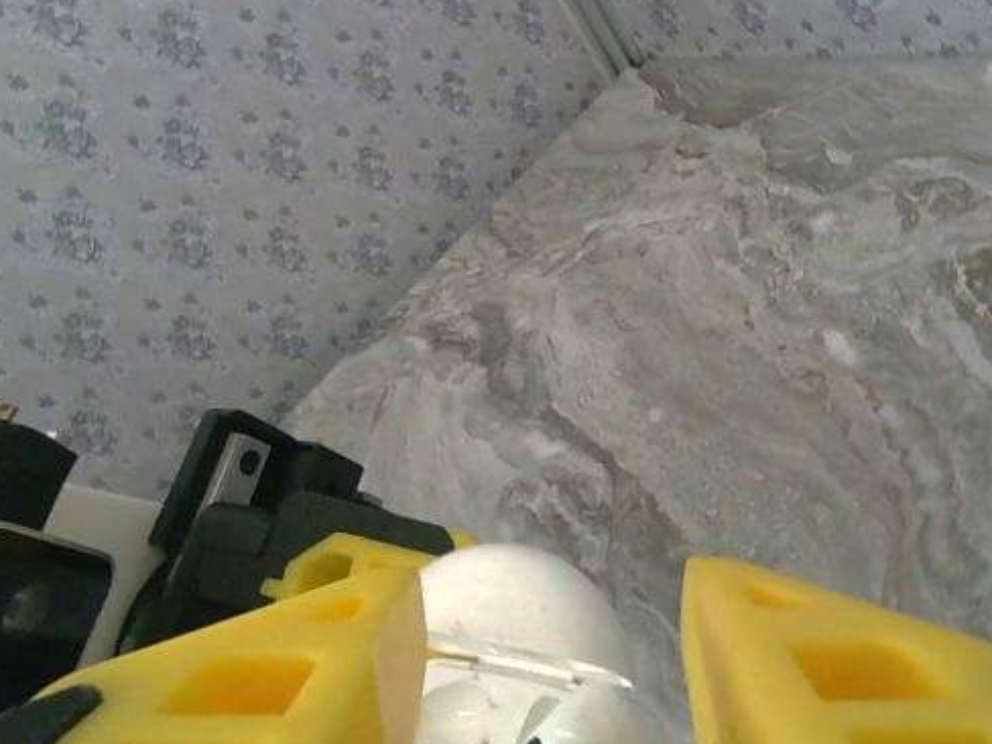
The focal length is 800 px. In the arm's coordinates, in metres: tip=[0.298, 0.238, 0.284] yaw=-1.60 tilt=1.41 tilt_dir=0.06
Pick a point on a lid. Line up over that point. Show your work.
Lid: pixel (505, 594)
Spot straight below the gripper: below the picture
Offset right in the picture ≈ -0.019 m
Offset up in the picture ≈ 0.017 m
Picture right, in the arm's axes = (cos(yaw), sin(yaw)) = (cos(-1.60), sin(-1.60)) = (-0.029, -1.000)
Picture up, in the arm's axes = (-sin(yaw), cos(yaw)) = (1.000, -0.029)
Move = offset right · picture right + offset up · picture up = -0.019 · (-0.029, -1.000) + 0.017 · (1.000, -0.029) = (0.018, 0.019) m
New position = tip + move = (0.298, 0.238) + (0.018, 0.019) = (0.316, 0.257) m
Length of the move = √(0.018² + 0.019²) = 0.026 m
Lined up before moving (within 0.02 m)? 0.026 ≥ 0.02, so no
